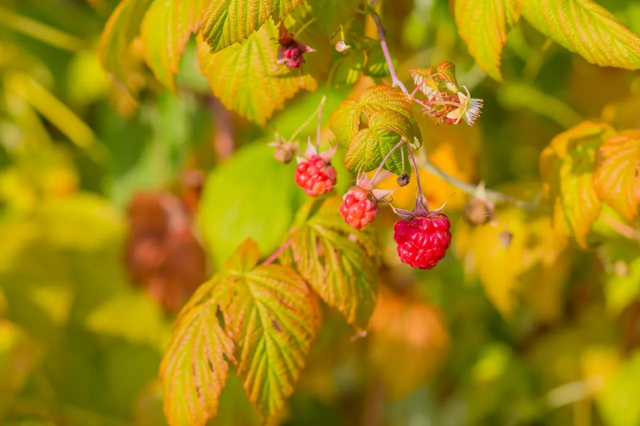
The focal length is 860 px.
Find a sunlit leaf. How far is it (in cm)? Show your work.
Location: (336, 259)
Edge pixels: (308, 202), (368, 320)
Size in pixels = sqrt((368 - 308)^2 + (320 - 202)^2) = 132 px
Real size ≈ 4.0 cm
Distance = focal length * real size / size in pixels = 860 * 4.0 / 132 = 26.1 cm
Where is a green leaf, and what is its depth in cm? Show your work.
Location: (267, 325)
Edge pixels: (251, 239), (279, 411)
Size in pixels = sqrt((279 - 251)^2 + (411 - 239)^2) = 174 px
Real size ≈ 5.2 cm
Distance = focal length * real size / size in pixels = 860 * 5.2 / 174 = 25.7 cm
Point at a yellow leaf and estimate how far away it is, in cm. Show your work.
Location: (575, 175)
Edge pixels: (576, 125), (580, 244)
Size in pixels = sqrt((580 - 576)^2 + (244 - 125)^2) = 119 px
Real size ≈ 3.9 cm
Distance = focal length * real size / size in pixels = 860 * 3.9 / 119 = 28.2 cm
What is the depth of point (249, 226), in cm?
33.8
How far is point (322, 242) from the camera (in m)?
0.26
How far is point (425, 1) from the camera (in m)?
0.36
